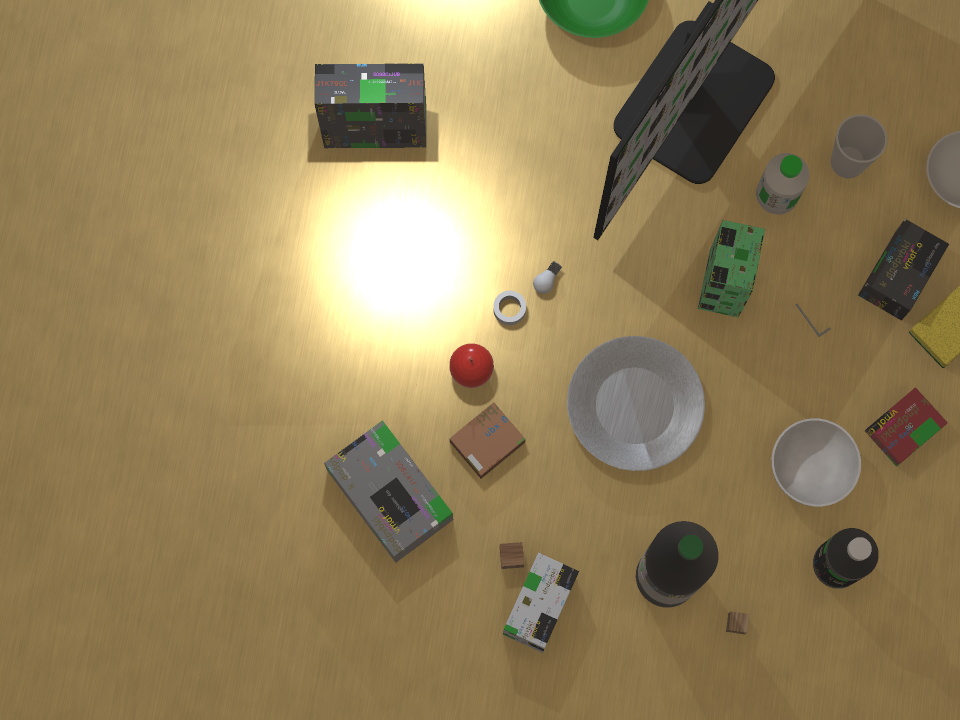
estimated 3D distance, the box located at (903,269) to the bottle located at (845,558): 0.45m
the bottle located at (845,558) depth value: 2.56m
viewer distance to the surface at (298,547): 2.70m
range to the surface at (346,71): 2.67m
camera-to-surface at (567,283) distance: 2.79m
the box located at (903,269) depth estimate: 2.74m
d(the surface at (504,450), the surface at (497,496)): 0.07m
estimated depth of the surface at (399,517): 2.65m
